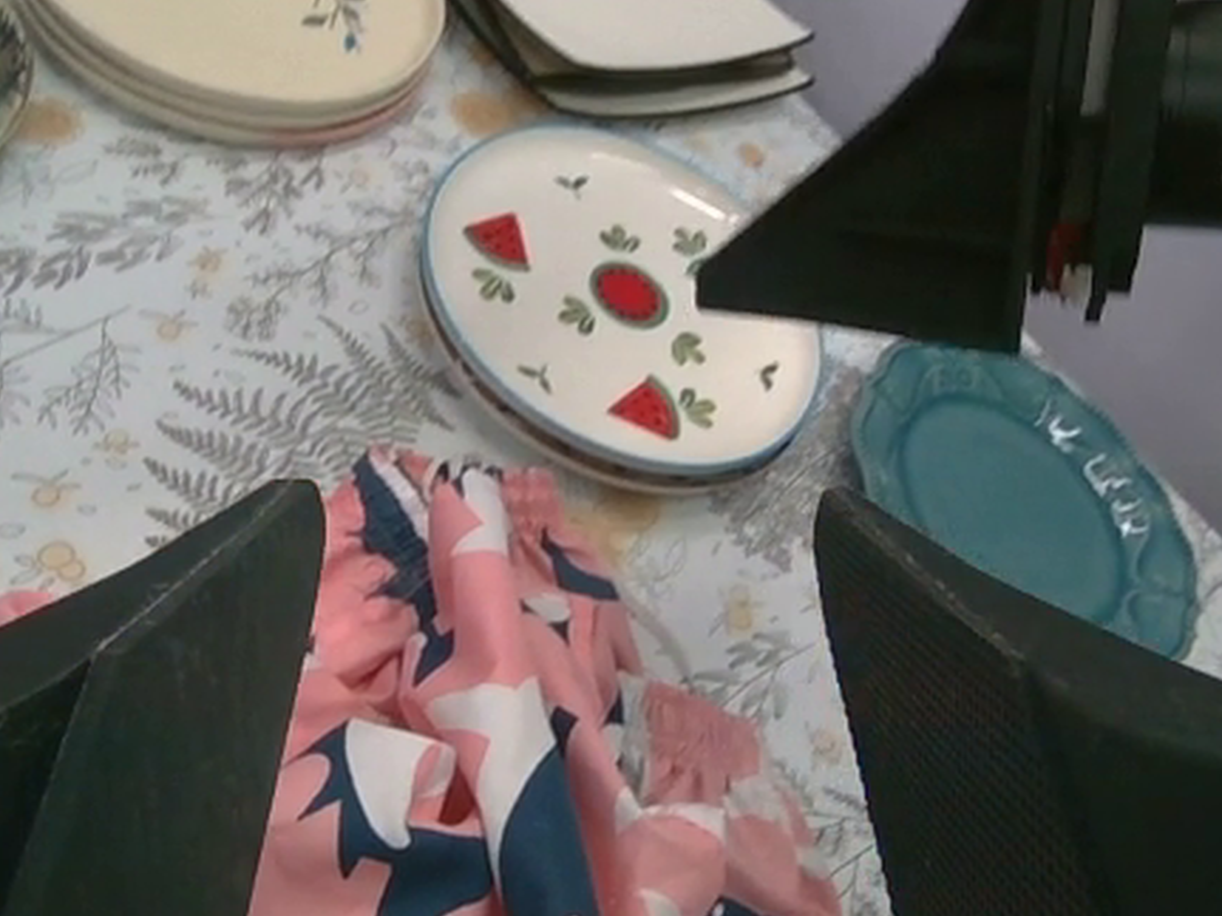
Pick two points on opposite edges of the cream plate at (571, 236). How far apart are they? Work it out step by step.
Physical size ≈ 20.1 cm
Edges: (434, 196), (806, 409)
Size in pixels = √((806 − 434)² + (409 − 196)²) = 429 px
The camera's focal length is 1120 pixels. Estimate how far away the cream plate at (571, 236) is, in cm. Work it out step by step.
Distance = focal length × physical size / size in pixels = 1120 × 20.1 / 429 = 52.5 cm
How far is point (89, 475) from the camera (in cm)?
40.2
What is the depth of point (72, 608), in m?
0.10
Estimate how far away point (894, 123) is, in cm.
24.7
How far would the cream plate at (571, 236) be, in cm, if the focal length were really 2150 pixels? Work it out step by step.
Distance = focal length × physical size / size in pixels = 2150 × 20.1 / 429 = 100.7 cm
